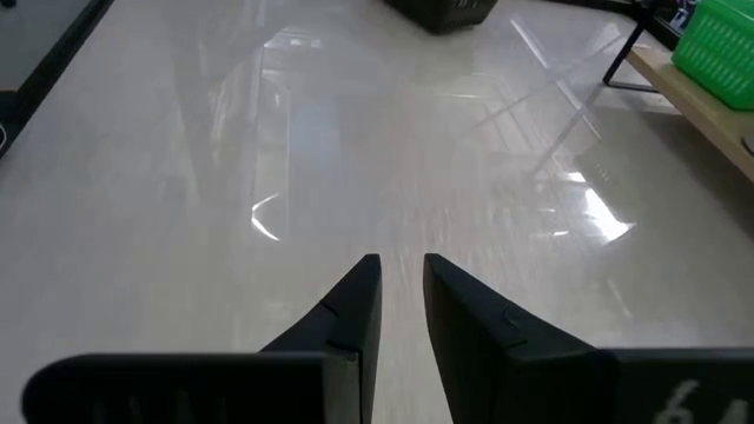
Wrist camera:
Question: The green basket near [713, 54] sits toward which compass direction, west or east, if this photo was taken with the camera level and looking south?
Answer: west

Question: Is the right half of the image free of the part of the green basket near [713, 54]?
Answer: no

